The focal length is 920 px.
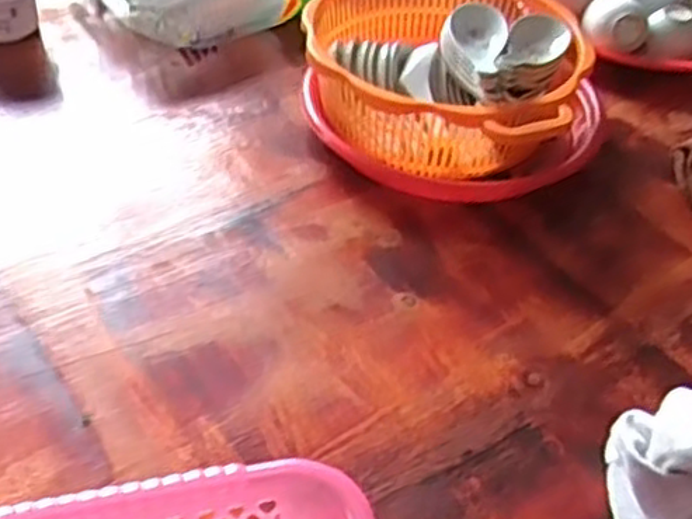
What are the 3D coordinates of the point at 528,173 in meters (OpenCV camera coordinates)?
(0.139, -0.066, 0.711)

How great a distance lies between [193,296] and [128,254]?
6.2 cm

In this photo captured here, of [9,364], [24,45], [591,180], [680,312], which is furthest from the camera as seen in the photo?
[24,45]

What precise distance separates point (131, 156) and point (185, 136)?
0.05m

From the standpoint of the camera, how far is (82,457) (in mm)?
503

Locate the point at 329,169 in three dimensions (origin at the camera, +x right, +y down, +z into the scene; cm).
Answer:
(-1.3, -6.9, 70.7)

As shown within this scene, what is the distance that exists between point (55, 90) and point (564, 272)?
1.541 feet

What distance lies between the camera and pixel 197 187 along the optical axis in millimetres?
684

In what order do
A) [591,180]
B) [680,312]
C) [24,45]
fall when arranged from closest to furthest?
[680,312]
[591,180]
[24,45]

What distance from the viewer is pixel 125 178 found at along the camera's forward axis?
0.70m

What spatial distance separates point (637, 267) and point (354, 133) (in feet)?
0.76

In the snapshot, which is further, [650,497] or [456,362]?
[456,362]

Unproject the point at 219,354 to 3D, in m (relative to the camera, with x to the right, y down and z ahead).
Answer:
(-0.079, 0.059, 0.569)

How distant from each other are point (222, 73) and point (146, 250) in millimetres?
261

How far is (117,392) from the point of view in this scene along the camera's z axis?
0.54 meters

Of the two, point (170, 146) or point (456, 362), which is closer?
point (456, 362)

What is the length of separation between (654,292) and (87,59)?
0.54 metres

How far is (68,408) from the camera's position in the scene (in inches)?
20.71

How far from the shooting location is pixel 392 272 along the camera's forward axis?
63.5 centimetres

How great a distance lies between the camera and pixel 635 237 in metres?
0.67

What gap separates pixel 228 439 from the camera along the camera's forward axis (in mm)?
523

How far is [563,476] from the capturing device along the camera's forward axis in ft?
1.70

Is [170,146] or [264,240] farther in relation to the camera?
[170,146]
